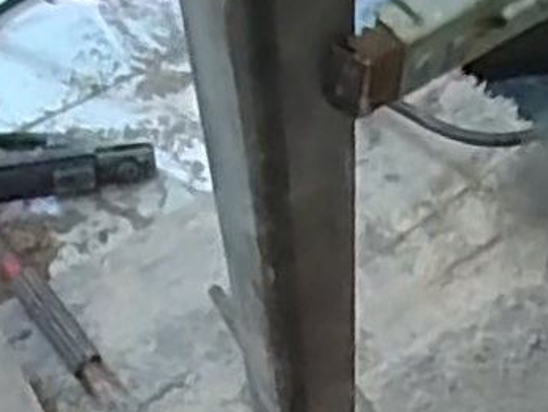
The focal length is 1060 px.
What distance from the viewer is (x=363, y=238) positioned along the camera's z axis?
716mm

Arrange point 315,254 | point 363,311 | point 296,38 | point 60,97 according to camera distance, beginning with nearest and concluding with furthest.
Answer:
point 296,38 < point 315,254 < point 363,311 < point 60,97

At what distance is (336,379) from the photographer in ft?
1.35

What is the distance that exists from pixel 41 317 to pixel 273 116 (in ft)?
1.52

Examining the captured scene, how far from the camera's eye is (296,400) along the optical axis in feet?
1.31

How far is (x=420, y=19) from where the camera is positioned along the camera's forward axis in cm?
26.0

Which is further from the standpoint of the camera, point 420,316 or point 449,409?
point 420,316

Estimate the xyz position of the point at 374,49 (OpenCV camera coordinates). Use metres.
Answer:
(0.024, -0.038, 0.256)

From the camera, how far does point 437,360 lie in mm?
508

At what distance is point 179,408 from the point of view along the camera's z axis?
66.4cm

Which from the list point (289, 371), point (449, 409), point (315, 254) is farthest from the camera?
point (449, 409)

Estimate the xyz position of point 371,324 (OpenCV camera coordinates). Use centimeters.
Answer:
(6.2, 7.5, 68.4)

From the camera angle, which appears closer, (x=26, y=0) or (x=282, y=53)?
(x=282, y=53)

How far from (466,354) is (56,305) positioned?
11.84 inches

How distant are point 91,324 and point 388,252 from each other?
8.02 inches

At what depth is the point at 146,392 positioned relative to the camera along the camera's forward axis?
2.190 feet

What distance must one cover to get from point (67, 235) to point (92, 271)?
4.1cm

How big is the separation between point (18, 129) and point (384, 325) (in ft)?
1.07

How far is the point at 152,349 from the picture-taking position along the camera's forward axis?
692mm

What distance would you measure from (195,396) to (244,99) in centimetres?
44.1

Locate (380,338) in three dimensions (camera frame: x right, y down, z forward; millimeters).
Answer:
(68, 84, 683)

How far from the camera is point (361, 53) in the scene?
25.6 cm

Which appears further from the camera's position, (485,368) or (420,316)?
(420,316)
